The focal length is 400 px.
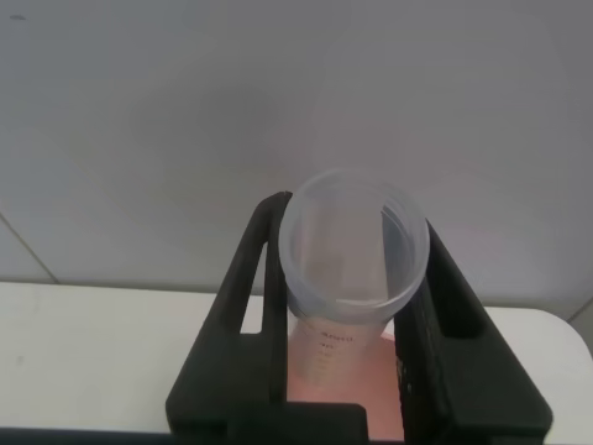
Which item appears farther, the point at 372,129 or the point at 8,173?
the point at 8,173

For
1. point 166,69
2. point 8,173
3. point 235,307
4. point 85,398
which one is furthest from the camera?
point 85,398

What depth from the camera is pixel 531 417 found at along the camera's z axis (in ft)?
0.21

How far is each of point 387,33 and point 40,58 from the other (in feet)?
0.47

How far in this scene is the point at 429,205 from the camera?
0.717 feet

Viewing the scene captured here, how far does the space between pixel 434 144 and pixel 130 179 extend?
15.9 centimetres

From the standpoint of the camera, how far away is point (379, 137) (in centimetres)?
18.7

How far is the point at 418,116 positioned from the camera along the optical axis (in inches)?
7.01

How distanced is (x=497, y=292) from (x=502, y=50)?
179 mm

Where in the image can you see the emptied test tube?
(352, 267)

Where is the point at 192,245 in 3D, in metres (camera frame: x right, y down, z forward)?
(-0.067, 0.015, 0.259)

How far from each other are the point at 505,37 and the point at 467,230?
0.11 m

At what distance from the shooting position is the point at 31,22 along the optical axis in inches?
6.21

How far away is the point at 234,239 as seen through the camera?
0.824 ft

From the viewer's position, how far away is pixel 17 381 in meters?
0.25

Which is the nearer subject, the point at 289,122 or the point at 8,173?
the point at 289,122

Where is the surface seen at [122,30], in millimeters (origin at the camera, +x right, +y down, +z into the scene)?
(-68, -75, 157)

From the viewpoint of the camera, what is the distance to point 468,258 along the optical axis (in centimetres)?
25.2
